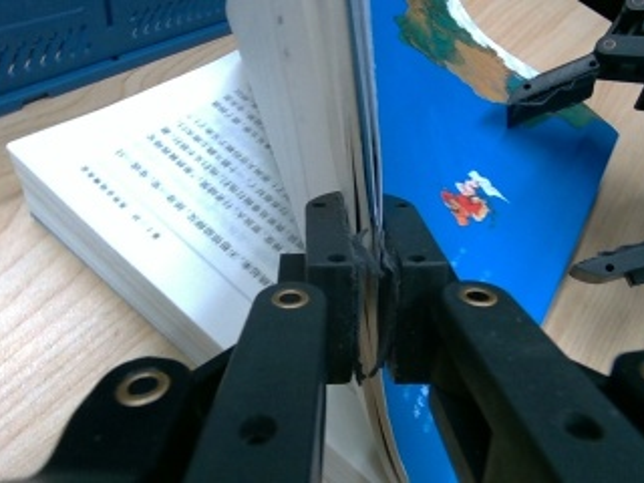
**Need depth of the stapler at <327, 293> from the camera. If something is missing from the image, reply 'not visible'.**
not visible

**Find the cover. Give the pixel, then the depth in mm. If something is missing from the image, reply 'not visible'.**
<461, 182>, 183 millimetres

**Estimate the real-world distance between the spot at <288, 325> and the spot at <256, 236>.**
Around 76 millimetres.

